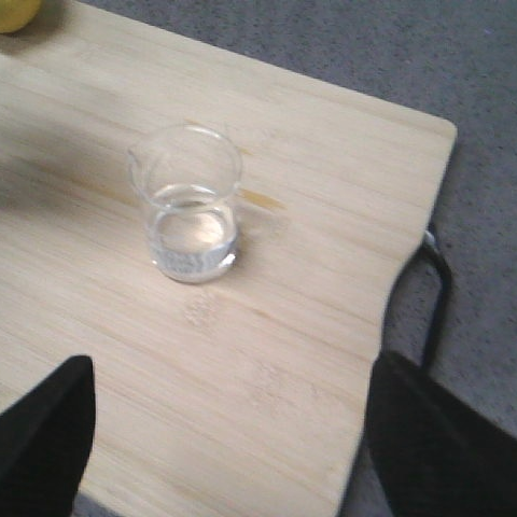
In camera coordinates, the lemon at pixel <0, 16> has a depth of thirty-four centimetres.
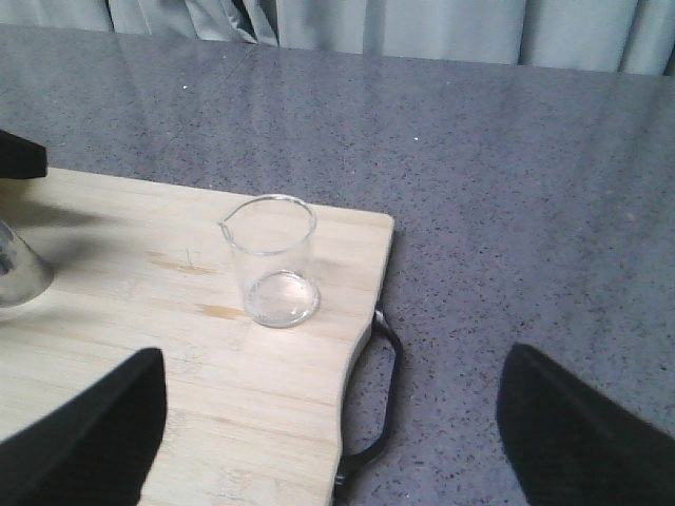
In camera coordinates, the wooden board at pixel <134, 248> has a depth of thirty-five centimetres.
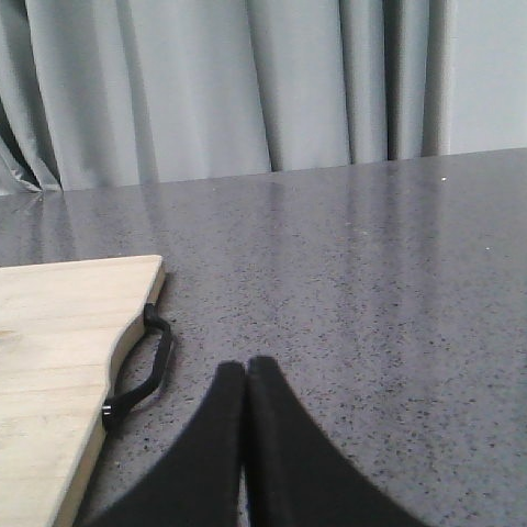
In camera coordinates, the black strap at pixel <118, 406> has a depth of twenty-six centimetres.
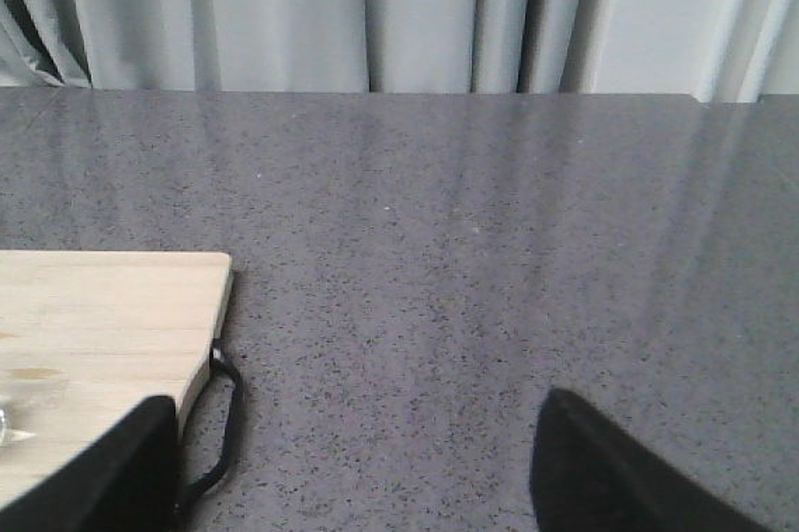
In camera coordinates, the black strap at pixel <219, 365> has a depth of thirty-eight centimetres.
